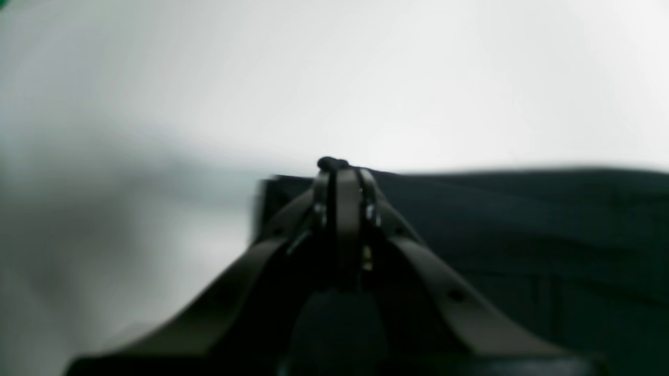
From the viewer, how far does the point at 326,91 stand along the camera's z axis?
0.254 meters

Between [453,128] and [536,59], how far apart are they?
0.389 ft

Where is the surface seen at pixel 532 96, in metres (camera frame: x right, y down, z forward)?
(0.186, -0.091, 0.272)

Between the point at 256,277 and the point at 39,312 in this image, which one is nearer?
the point at 256,277

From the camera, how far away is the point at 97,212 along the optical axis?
8.63 inches

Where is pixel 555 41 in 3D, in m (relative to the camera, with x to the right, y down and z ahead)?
(0.219, -0.152, 0.285)

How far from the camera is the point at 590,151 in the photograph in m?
0.264

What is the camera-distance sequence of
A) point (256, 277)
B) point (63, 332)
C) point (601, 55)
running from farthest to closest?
point (601, 55), point (63, 332), point (256, 277)

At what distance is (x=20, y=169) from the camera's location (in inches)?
8.61

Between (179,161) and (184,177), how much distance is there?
0.046 feet

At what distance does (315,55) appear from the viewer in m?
0.258

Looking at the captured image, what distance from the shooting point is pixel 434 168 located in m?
0.244

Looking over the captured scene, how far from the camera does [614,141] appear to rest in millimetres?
268

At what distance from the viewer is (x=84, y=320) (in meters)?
0.207

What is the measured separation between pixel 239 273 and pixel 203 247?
0.576 ft

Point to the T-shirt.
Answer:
(522, 225)

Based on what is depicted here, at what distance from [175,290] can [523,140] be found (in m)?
0.323
